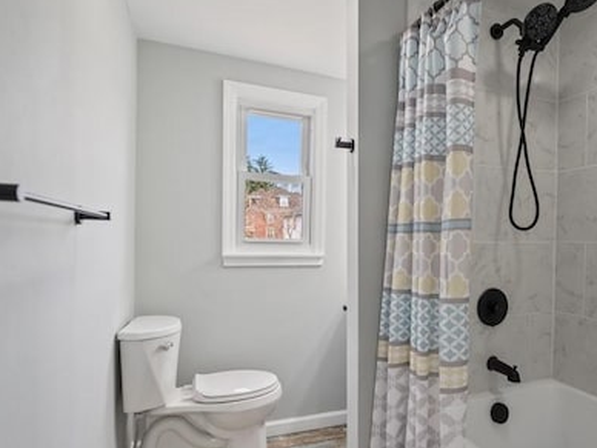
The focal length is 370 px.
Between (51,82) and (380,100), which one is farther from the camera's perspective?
(380,100)

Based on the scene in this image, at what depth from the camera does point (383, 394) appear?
1.38 metres

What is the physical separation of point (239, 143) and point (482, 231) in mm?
1594

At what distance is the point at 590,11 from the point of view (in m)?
1.46

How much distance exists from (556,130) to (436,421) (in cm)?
143

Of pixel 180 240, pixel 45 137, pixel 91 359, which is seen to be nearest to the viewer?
pixel 45 137

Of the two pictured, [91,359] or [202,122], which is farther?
[202,122]

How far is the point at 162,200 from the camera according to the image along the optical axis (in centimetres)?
229

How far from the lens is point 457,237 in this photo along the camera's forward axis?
1.14 meters

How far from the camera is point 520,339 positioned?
1.54 meters

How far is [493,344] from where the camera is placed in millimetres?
1510

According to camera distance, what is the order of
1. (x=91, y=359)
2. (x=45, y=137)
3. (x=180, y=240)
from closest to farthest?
(x=45, y=137)
(x=91, y=359)
(x=180, y=240)

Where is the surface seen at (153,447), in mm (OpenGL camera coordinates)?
(-658, -1066, -1874)

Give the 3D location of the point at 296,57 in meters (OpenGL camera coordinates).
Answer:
(0.02, 1.00, -2.30)

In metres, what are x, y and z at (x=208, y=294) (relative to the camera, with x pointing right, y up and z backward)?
(-0.49, -0.43, -2.30)

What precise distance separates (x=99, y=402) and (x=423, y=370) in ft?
3.83

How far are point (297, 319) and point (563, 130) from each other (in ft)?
6.04

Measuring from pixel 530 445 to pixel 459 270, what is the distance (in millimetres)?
1008

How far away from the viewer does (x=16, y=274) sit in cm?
83

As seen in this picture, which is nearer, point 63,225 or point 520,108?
point 63,225

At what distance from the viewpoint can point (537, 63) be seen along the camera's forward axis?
157cm

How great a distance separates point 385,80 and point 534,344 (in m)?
1.38

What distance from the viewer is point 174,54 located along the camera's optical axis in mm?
2320
